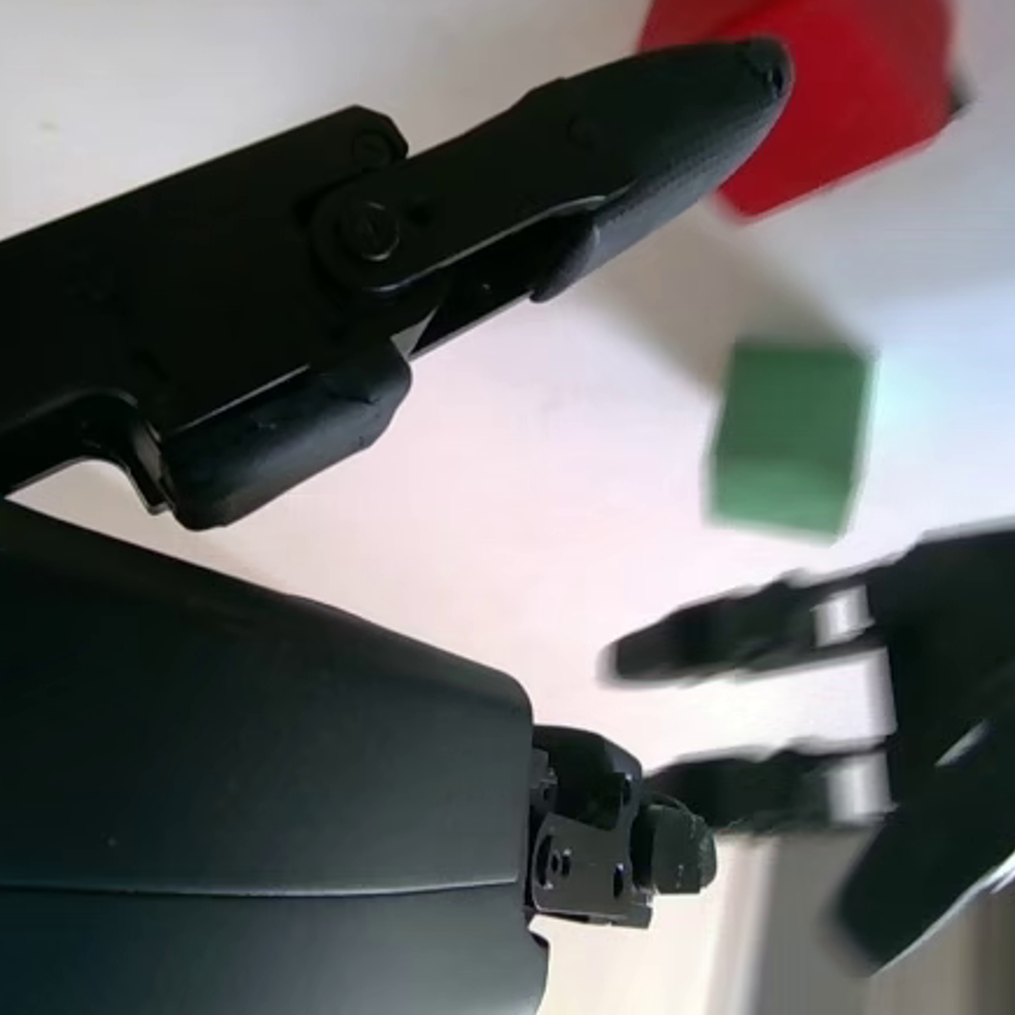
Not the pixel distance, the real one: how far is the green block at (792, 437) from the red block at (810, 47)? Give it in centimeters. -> 14.6 cm or so.
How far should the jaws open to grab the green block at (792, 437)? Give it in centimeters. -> It measures about 4.6 cm.
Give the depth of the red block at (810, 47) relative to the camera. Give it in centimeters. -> The camera is 17.3 cm from the red block at (810, 47).
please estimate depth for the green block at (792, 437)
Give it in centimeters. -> 29.3 cm from the camera.
